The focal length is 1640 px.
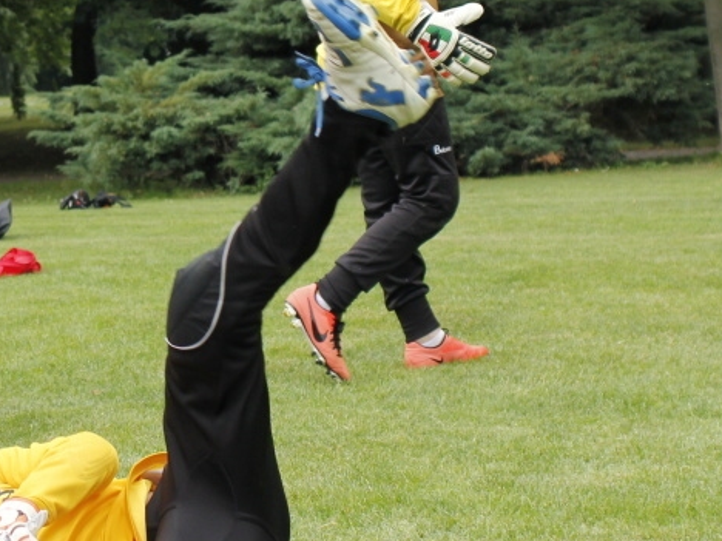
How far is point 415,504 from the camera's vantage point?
478cm

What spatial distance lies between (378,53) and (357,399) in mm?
3287

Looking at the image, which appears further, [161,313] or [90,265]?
[90,265]

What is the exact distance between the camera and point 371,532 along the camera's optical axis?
449 cm

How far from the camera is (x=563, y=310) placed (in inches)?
340

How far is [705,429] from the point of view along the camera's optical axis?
18.5 ft

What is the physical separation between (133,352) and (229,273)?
4.57 metres

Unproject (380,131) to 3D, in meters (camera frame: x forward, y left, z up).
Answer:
(3.44, -0.04, 0.29)

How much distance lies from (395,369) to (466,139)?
44.2ft

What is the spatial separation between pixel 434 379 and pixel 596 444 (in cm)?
146

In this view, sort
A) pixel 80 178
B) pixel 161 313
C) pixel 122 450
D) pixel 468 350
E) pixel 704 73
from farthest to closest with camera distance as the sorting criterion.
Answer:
1. pixel 704 73
2. pixel 80 178
3. pixel 161 313
4. pixel 468 350
5. pixel 122 450

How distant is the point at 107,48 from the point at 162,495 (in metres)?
23.6

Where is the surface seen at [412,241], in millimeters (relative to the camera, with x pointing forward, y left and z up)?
(7005, -216, 126)

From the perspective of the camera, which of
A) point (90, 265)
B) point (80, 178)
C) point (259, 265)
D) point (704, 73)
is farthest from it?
point (704, 73)

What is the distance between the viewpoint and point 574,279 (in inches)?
386

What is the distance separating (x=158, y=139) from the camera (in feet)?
65.7

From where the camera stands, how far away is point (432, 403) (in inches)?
250

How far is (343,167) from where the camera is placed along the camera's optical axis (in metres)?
3.36

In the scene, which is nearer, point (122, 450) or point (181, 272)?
point (181, 272)

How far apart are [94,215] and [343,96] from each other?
45.8 ft

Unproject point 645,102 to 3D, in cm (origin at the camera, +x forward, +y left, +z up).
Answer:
(2241, -382, 228)

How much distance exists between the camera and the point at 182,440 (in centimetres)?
339

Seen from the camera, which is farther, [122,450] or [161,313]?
[161,313]
